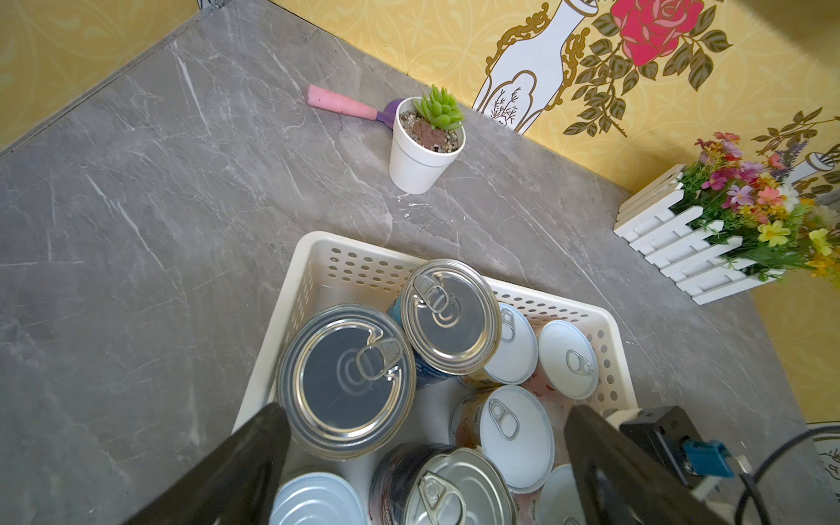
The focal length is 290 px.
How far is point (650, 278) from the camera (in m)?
0.53
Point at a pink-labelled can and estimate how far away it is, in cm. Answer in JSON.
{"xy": [500, 423], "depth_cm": 25.2}
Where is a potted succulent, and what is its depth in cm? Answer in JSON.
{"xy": [430, 137], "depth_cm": 36.0}
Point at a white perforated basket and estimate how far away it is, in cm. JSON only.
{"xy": [339, 268], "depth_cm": 28.7}
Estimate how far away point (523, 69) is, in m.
0.53
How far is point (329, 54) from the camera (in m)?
0.49
